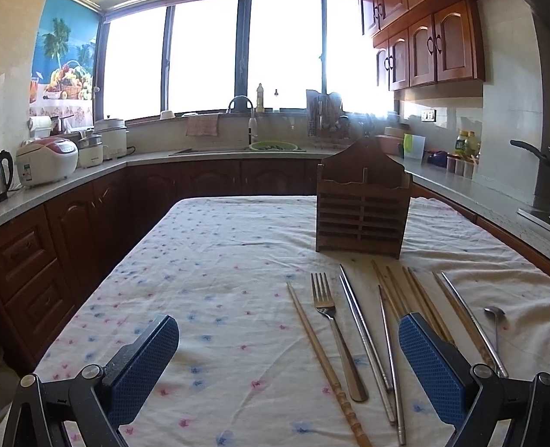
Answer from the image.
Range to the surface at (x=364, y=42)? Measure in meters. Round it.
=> about 1.72 meters
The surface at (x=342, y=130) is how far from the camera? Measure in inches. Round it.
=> about 68 inches
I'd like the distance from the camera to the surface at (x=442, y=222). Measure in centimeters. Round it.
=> about 56 centimeters
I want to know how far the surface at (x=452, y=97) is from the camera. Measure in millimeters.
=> about 1247 millimeters
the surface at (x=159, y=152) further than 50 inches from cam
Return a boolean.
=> true
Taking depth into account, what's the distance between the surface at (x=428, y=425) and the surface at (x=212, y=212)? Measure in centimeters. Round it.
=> about 58 centimeters
